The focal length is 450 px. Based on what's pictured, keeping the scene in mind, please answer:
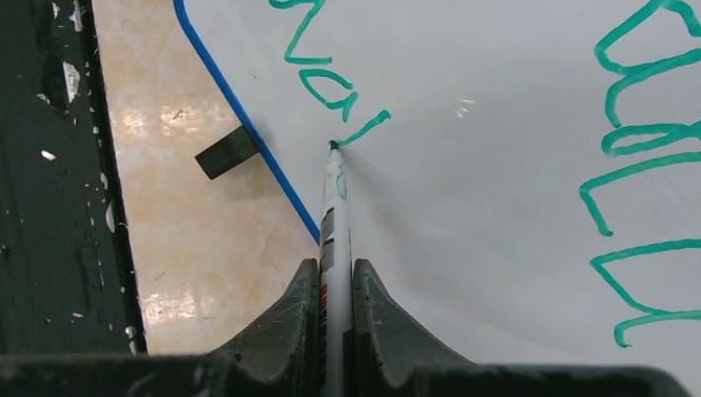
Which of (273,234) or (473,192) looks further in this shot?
(273,234)

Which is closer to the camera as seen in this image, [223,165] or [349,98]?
[349,98]

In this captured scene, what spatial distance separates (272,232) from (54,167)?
0.11 metres

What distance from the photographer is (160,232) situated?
22.4cm

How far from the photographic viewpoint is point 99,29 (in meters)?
0.21

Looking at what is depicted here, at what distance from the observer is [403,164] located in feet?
0.56

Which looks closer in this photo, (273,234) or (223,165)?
(223,165)

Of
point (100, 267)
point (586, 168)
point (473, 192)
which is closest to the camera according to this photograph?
point (586, 168)

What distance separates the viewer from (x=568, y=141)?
13.6 centimetres

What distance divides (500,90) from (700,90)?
50mm

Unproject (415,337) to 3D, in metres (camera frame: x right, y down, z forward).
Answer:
(0.012, 0.025, 0.081)

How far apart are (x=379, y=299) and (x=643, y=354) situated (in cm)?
11.8

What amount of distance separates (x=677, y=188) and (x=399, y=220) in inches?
3.75

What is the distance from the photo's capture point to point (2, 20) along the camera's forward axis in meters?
0.20

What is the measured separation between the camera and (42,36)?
204mm

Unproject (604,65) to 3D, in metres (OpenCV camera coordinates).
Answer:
(0.069, -0.036, 0.122)

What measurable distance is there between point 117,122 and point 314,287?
158mm

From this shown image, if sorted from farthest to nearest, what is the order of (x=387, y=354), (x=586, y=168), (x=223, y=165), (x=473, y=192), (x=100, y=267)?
1. (x=100, y=267)
2. (x=223, y=165)
3. (x=473, y=192)
4. (x=586, y=168)
5. (x=387, y=354)

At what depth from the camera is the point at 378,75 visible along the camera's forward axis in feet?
0.52

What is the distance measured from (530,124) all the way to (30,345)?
0.799ft

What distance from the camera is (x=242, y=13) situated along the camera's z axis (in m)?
0.18

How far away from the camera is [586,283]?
0.513 feet

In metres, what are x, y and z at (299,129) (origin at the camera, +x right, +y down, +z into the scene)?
(-0.021, -0.029, 0.190)
